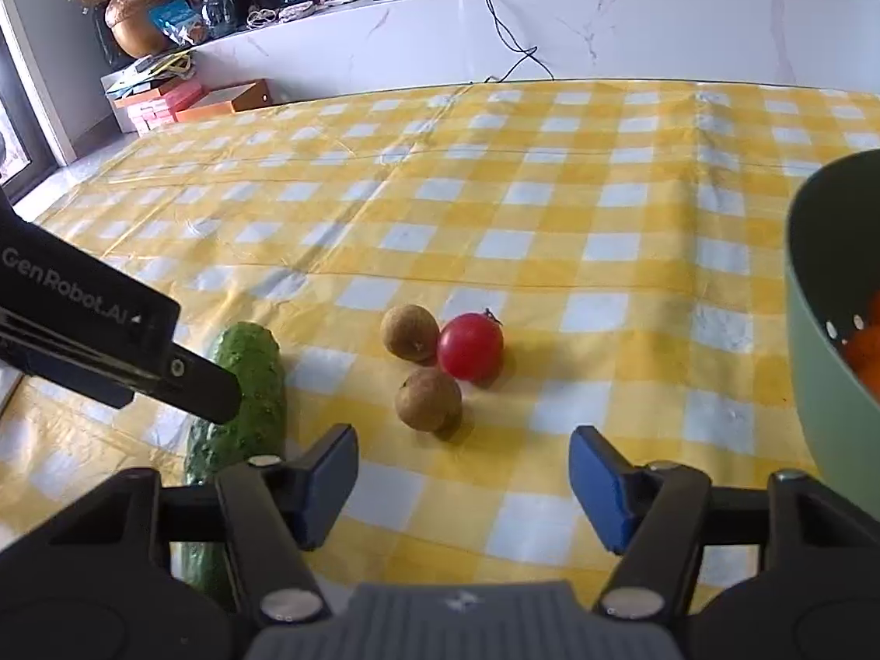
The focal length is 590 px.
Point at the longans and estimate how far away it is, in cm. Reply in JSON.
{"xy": [428, 399], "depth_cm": 22.7}
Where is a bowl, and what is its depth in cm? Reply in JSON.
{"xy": [861, 442], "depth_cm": 12.5}
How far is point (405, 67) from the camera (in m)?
1.767
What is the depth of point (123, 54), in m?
2.129
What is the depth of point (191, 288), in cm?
36.0
